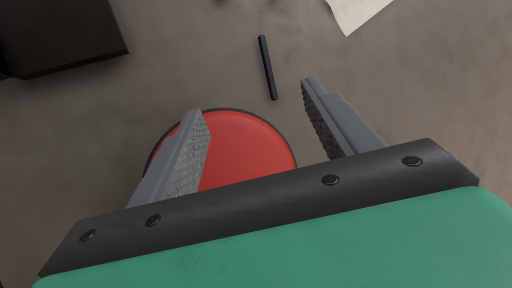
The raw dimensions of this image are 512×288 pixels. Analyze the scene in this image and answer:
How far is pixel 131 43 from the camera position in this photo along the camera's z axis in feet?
1.278

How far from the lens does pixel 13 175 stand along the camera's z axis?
36.0 centimetres

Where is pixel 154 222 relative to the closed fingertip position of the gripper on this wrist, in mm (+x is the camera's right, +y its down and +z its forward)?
(-26, 46, -111)

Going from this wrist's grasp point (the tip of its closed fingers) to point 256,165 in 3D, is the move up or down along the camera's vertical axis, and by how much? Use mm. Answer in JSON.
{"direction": "down", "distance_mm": 52}

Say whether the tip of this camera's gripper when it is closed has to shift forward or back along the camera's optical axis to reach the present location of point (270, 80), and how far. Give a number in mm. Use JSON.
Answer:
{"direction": "forward", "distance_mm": 256}

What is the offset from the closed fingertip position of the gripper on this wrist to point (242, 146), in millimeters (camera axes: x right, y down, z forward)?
(-15, 27, 151)

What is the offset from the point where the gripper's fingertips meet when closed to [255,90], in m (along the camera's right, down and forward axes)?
(0.001, -0.067, 0.260)

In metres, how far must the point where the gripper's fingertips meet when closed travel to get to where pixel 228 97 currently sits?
0.258

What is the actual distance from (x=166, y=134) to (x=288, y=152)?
0.528 ft

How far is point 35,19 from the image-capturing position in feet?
1.102

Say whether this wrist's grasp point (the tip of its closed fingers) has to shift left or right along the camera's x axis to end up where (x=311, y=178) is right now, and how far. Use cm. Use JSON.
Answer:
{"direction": "right", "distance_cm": 1.7}

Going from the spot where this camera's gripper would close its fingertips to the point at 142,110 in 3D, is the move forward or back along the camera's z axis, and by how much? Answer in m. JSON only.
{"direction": "forward", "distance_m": 0.215}

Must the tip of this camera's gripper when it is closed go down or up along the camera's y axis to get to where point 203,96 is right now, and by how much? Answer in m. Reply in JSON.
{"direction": "up", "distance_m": 0.053}

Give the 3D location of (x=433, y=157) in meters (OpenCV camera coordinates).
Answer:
(0.044, 0.003, 0.065)

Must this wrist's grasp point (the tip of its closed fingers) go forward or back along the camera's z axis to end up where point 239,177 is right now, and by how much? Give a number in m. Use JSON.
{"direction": "forward", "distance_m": 0.153}

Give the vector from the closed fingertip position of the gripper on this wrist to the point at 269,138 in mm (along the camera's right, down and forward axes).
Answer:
(20, 17, 161)

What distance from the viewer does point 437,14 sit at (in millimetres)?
537

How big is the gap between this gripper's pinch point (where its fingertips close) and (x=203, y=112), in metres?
0.162

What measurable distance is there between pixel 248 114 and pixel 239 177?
3.29 inches

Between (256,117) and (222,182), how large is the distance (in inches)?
3.80
